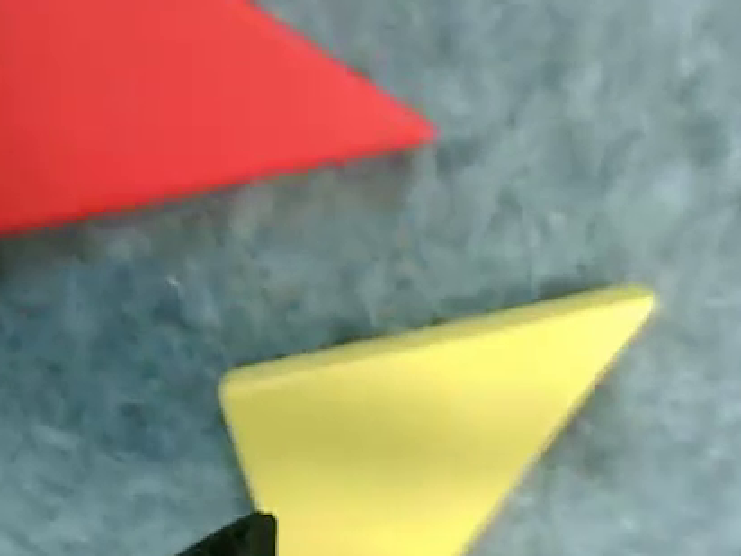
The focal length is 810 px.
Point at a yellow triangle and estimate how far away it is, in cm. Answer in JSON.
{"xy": [385, 447], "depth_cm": 12.9}
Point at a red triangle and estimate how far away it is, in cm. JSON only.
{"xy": [98, 80], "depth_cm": 11.3}
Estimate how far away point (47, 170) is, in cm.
11.8
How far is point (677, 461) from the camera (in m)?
0.137
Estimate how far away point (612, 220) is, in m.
0.123
